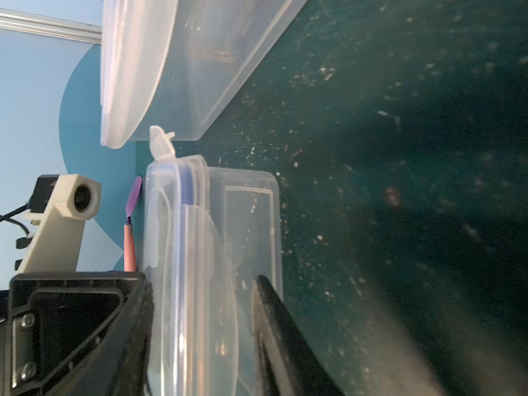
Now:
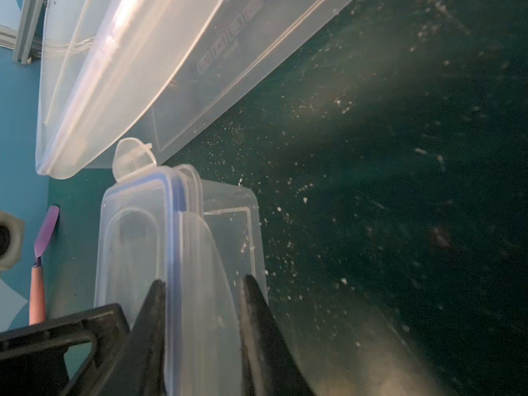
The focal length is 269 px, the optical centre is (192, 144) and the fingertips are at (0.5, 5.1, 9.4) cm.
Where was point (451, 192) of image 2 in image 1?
[403, 153]
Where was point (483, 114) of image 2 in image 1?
[436, 71]
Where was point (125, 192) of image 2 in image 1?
[157, 173]
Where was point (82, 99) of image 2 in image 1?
[114, 86]
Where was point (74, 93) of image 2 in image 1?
[111, 82]
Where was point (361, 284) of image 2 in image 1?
[332, 240]
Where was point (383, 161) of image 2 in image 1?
[353, 126]
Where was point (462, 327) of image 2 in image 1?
[403, 280]
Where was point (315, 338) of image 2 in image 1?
[298, 287]
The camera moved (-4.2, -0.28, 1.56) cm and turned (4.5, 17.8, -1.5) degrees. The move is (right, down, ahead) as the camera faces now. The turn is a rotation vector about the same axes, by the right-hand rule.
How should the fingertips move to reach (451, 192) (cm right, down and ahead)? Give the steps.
In image 1: (403, 153)
Lens distortion: small
Without the rotation = (403, 153) rotated by (-4.5, -17.8, 1.5) degrees = (292, 175)
Shift in x = 292 - 451 = -159 px
Pixels from centre = 292 - 192 = 100 px
Depth = (focal length * move right - pixels from centre * move ahead) / shift = (269 * (-4.2) - 100 * 1.56) / (-159) = (-1129.8 - 156) / (-159) = -1285.8 / (-159) = 8.1 cm
Right of the camera = (x - centre x) * depth / focal length = (451 - 192) * 8.1 / 269 = 7.8 cm
Down from the camera = (y - centre y) * depth / focal length = (192 - 144) * 8.1 / 269 = 1.4 cm
From the fingertips = (right, down, depth) - fingertips = (7.8, 1.4, 8.1) - (0.5, 5.1, 9.4) = (7.3, -3.7, -1.3) cm
Between the fingers? no
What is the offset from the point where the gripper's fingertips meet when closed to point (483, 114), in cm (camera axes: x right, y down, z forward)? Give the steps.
In image 1: (436, 71)
Lens distortion: small
Without the rotation = (436, 71) rotated by (-4.5, -17.8, 1.5) degrees = (313, 109)
Shift in x = 313 - 483 = -170 px
Pixels from centre = 313 - 192 = 121 px
Depth = (focal length * move right - pixels from centre * move ahead) / shift = (269 * (-4.2) - 121 * 1.56) / (-170) = (-1129.8 - 188.76) / (-170) = -1318.56 / (-170) = 7.8 cm
Right of the camera = (x - centre x) * depth / focal length = (483 - 192) * 7.8 / 269 = 8.4 cm
Down from the camera = (y - centre y) * depth / focal length = (114 - 144) * 7.8 / 269 = -0.9 cm
From the fingertips = (right, down, depth) - fingertips = (8.4, -0.9, 7.8) - (0.5, 5.1, 9.4) = (7.9, -6.0, -1.6) cm
Between the fingers? no
